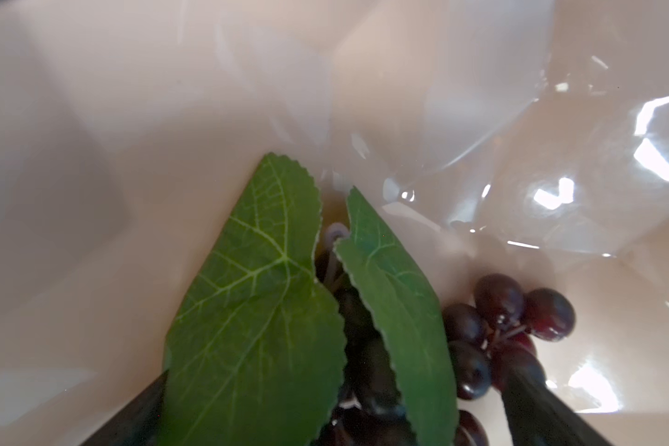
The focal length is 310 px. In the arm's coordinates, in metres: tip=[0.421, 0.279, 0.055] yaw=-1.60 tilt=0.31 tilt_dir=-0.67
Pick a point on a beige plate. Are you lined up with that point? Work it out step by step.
Beige plate: at (60, 178)
Spot straight below the gripper: (353, 386)
Error right in the image ≈ -0.061 m
Error up in the image ≈ 0.061 m
Image right, in the arm's axes = (cos(yaw), sin(yaw)) = (cos(-1.60), sin(-1.60)) = (-0.029, -1.000)
Image up, in the arm's axes = (-sin(yaw), cos(yaw)) = (1.000, -0.029)
Move = error right × image right + error up × image up = -0.061 × (-0.029, -1.000) + 0.061 × (1.000, -0.029) = (0.063, 0.059) m
Goal = tip + move = (0.421, 0.279) + (0.063, 0.059) = (0.484, 0.338) m
Length of the move = √(0.063² + 0.059²) = 0.086 m
Lined up (within 0.02 m)? 0.086 ≥ 0.02, so no
